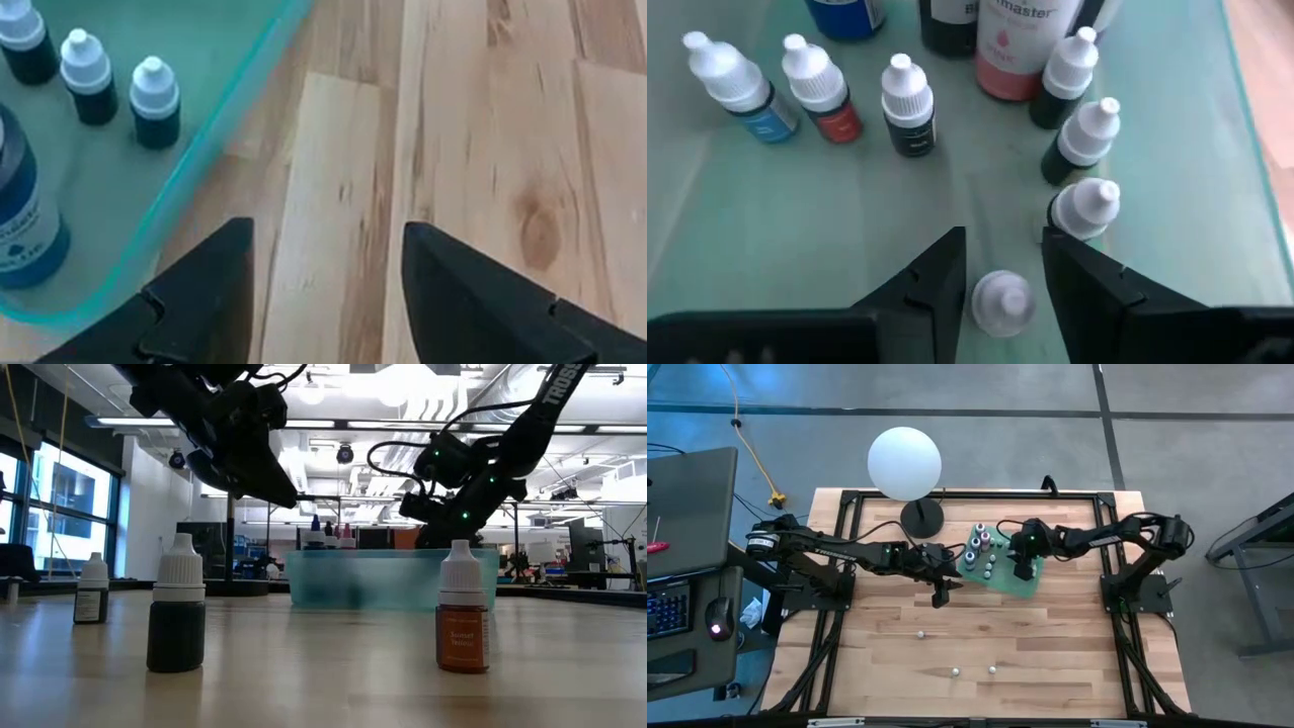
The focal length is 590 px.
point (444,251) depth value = 9 cm
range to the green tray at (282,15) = 28 cm
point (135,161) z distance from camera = 24 cm
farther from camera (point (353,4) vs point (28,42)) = Point (353,4)
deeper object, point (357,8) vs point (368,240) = Point (357,8)
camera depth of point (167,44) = 26 cm
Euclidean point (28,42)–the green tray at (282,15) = 11 cm
